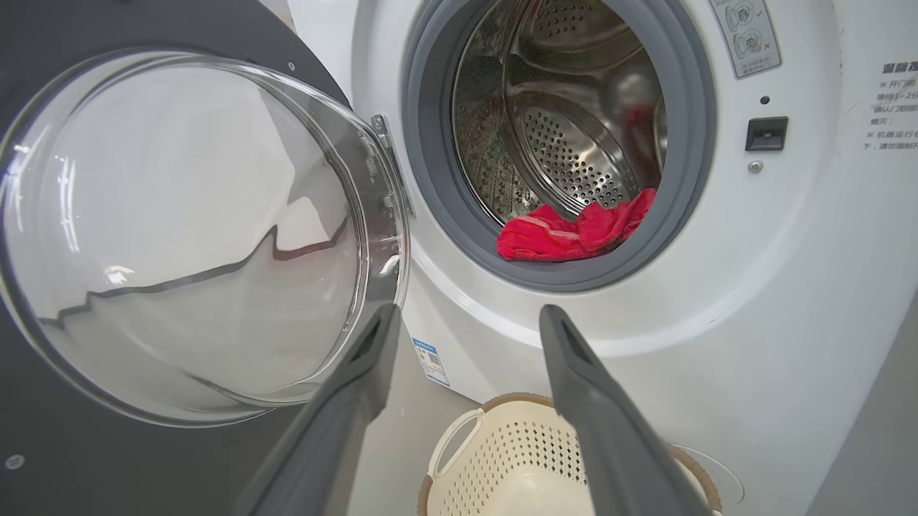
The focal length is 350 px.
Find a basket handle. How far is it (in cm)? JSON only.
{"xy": [476, 414], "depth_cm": 45.8}
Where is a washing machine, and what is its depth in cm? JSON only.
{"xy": [617, 94], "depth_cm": 58.9}
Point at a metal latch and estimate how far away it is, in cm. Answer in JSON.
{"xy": [377, 117], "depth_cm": 44.6}
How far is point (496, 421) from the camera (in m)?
0.479
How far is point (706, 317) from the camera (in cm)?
30.6
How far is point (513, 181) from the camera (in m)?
0.719
